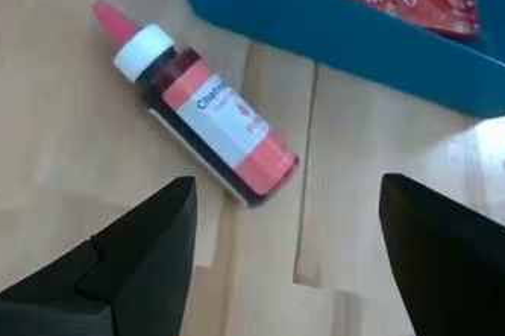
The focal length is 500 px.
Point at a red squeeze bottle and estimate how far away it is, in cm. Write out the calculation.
Position in the image: (197, 106)
Opposite edges: (95, 4), (278, 186)
Size in the image = √((278 - 95)² + (186 - 4)²) = 258 px
True size ≈ 11.7 cm
Distance = focal length · true size / size in the image = 500 · 11.7 / 258 = 22.7 cm
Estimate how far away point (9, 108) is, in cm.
21.3
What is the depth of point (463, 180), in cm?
32.2
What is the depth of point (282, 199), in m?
0.259
